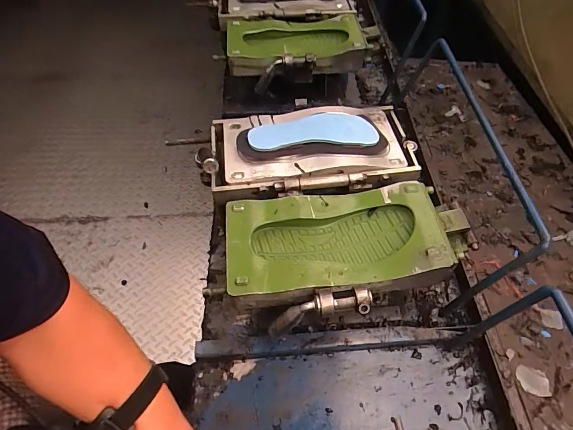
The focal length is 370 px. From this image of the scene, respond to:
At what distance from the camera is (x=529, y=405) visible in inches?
23.61

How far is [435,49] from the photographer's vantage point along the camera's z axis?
0.83 m

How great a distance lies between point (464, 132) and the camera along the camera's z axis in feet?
3.66

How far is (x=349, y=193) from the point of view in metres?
0.63

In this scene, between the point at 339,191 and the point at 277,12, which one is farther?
the point at 277,12

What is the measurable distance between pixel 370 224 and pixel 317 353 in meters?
0.23

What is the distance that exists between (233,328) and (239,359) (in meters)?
0.06

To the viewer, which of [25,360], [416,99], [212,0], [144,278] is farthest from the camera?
[144,278]

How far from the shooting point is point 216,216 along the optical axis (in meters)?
0.75

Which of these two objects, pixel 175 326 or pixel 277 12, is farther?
pixel 175 326

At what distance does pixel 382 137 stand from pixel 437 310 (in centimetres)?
33.5

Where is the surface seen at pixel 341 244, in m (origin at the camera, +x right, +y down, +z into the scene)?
(0.091, 0.048, 0.604)

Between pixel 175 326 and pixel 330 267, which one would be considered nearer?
pixel 330 267

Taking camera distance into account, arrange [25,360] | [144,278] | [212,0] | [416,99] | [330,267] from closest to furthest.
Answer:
[25,360] < [330,267] < [212,0] < [416,99] < [144,278]

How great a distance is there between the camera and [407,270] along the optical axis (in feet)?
1.76

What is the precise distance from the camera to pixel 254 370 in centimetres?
60.8

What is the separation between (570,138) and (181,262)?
1.38 metres

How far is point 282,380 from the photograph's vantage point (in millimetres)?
601

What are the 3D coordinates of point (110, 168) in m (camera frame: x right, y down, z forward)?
(-0.821, -0.215, 1.804)

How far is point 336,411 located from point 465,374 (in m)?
0.23

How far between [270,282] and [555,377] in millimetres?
559

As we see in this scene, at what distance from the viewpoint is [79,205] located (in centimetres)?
160.3

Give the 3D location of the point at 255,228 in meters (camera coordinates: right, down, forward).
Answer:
(-0.047, 0.021, 0.581)
